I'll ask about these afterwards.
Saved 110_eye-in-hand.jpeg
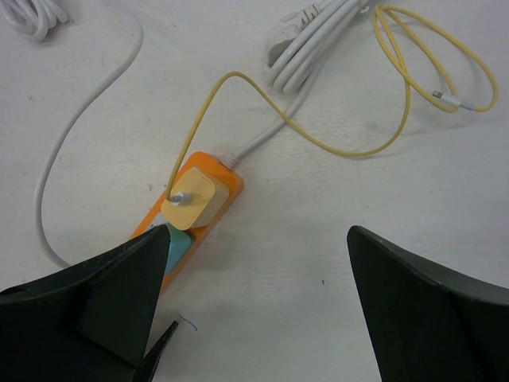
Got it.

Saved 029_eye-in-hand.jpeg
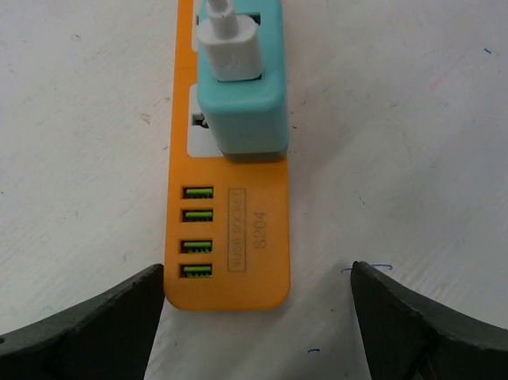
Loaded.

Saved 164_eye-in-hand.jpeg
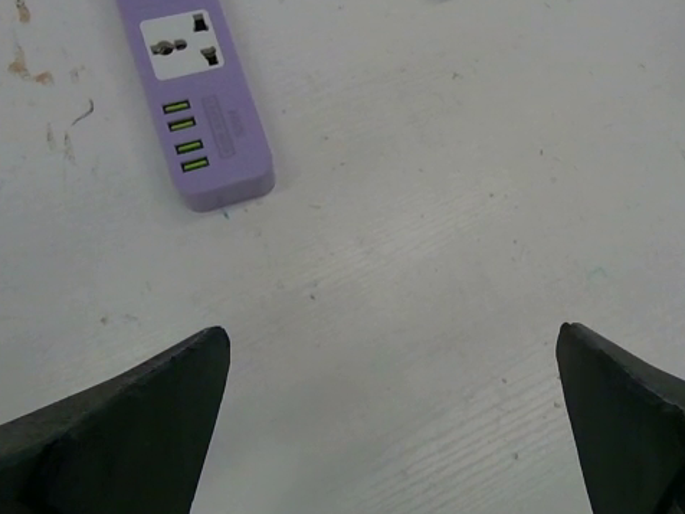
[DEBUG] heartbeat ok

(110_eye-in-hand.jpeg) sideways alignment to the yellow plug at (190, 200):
Left 0.048 m
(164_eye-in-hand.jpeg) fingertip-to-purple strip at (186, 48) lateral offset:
Left 0.112 m
